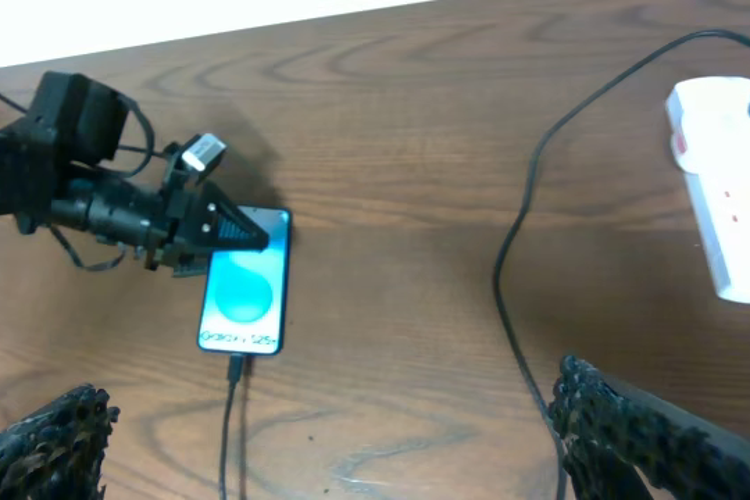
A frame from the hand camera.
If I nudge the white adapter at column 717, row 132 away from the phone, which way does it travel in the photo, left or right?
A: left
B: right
B: right
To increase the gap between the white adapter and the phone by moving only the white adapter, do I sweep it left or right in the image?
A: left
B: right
B: right
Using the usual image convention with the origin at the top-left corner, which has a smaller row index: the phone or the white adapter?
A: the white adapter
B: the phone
A: the white adapter
